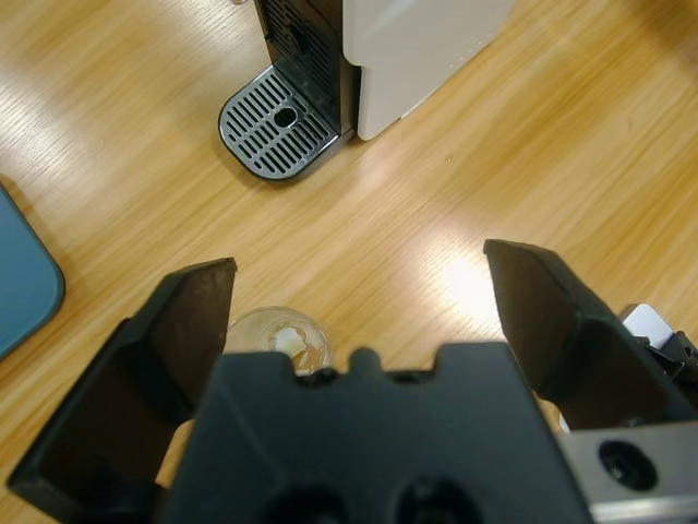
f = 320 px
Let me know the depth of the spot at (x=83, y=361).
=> 26.3cm.
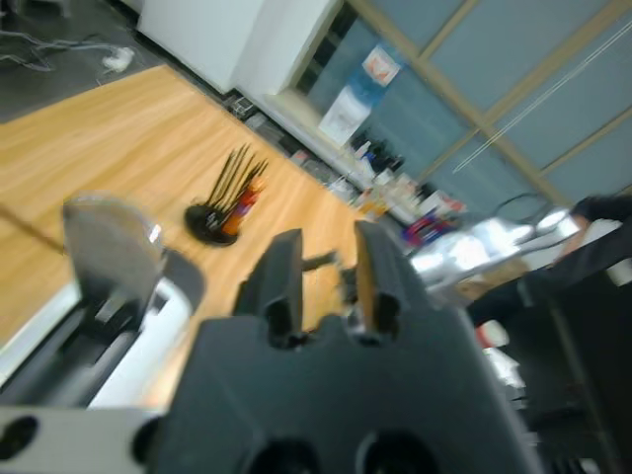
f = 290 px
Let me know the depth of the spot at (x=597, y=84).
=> 203.2cm.
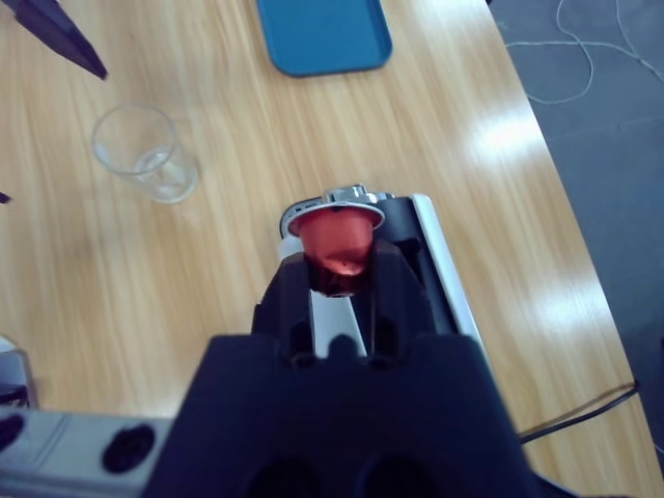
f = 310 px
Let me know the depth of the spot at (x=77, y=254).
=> 33.0cm.
